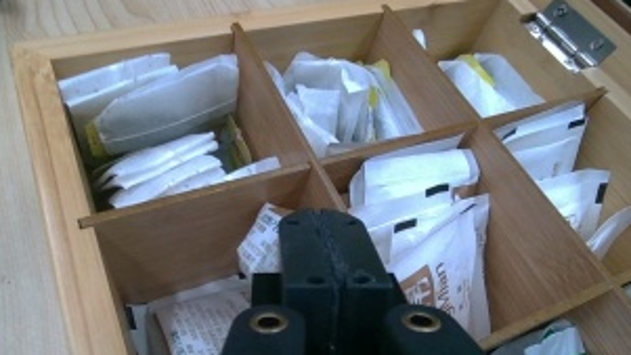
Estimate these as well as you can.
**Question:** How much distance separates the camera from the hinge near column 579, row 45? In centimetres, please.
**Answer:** 20.5 centimetres

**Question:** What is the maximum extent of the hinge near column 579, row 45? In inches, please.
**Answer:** 1.4 inches

